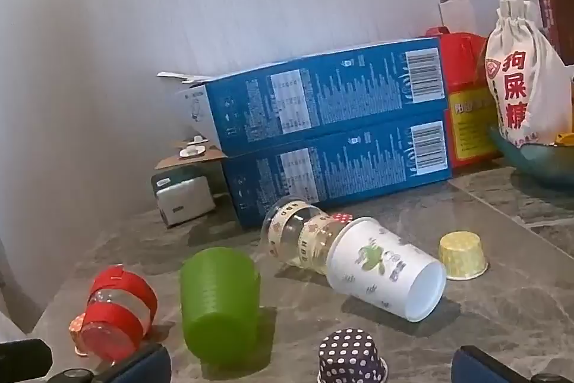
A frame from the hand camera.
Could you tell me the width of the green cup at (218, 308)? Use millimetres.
63
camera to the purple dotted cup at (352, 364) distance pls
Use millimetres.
277
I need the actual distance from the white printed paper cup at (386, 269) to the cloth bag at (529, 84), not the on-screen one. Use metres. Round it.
0.31
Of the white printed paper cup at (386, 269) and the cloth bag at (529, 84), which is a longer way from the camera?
cloth bag
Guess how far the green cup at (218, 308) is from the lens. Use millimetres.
319
